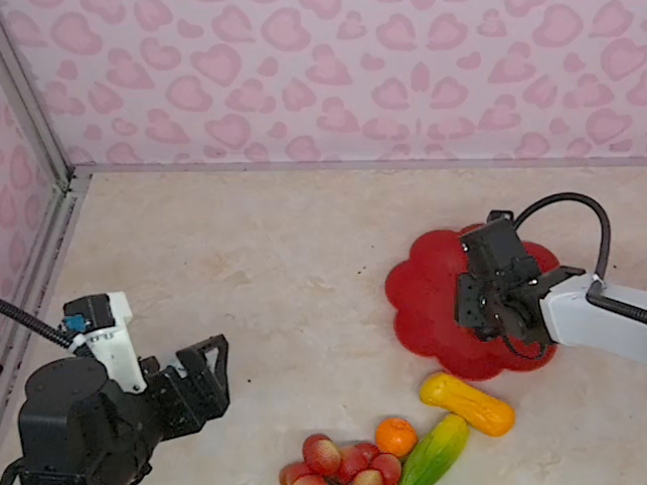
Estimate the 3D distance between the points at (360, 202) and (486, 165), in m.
0.222
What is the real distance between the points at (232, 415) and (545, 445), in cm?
39.6
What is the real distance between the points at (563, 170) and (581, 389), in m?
0.403
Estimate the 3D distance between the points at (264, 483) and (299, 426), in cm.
8.3
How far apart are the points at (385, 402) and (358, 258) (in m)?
0.240
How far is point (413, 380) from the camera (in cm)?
97.9
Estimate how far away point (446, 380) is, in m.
0.938
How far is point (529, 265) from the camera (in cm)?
82.9
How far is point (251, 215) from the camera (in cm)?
117.7
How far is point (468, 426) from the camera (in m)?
0.916
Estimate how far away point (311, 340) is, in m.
1.029
